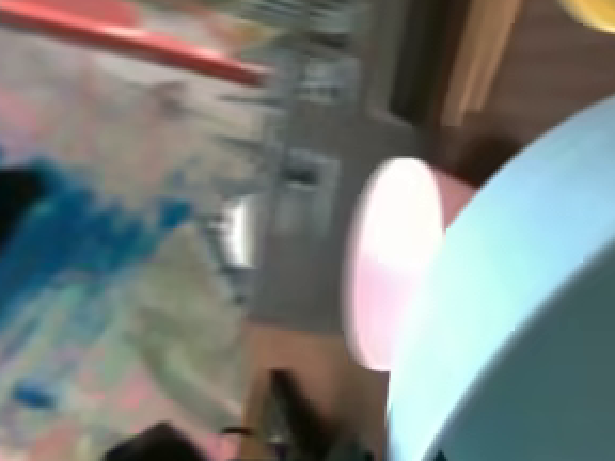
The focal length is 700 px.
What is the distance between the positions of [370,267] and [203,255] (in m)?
0.663

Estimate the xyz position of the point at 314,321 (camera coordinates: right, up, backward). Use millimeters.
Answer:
(7, -66, -509)

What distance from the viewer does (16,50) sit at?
0.953 m

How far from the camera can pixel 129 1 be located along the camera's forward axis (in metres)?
0.970

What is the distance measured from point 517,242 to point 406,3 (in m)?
0.430

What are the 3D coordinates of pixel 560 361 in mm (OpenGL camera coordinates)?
(45, -23, -119)

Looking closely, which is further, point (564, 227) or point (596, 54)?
point (596, 54)

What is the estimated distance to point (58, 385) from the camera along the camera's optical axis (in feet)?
3.494

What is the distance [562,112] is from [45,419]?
966 mm

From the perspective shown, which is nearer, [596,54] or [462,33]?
[596,54]

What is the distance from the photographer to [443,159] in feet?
1.467

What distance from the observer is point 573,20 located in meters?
0.327

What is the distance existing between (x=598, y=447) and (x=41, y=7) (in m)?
0.976

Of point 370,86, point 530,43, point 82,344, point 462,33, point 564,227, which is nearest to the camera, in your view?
point 564,227

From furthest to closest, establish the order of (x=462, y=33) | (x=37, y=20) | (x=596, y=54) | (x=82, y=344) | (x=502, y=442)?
(x=82, y=344), (x=37, y=20), (x=462, y=33), (x=596, y=54), (x=502, y=442)

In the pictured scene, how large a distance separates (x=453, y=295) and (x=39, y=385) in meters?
1.075

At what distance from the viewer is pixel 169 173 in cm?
103.3

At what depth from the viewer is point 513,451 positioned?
122 millimetres

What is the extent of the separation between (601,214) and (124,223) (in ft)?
3.311

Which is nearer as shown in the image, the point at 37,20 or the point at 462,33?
the point at 462,33

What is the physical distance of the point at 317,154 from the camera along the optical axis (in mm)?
486

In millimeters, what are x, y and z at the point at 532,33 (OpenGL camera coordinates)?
(122, 106, -363)

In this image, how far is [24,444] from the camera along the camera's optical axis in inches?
42.26
